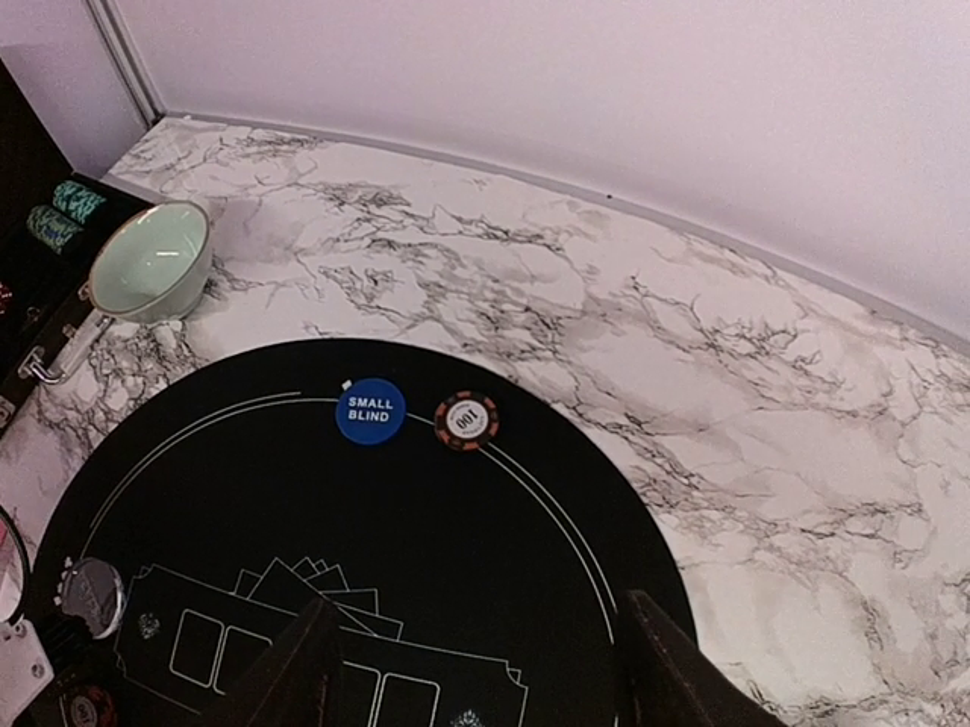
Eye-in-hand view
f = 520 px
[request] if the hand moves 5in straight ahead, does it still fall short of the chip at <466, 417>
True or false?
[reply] true
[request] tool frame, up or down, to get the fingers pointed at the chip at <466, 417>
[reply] down
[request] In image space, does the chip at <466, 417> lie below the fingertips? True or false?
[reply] false
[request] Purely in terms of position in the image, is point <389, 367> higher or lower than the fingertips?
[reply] higher
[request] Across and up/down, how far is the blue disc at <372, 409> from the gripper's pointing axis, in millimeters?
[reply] 68mm left, 95mm down
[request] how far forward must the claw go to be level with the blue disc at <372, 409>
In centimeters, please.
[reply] 23.8cm
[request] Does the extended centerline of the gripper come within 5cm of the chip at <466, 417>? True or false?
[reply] false
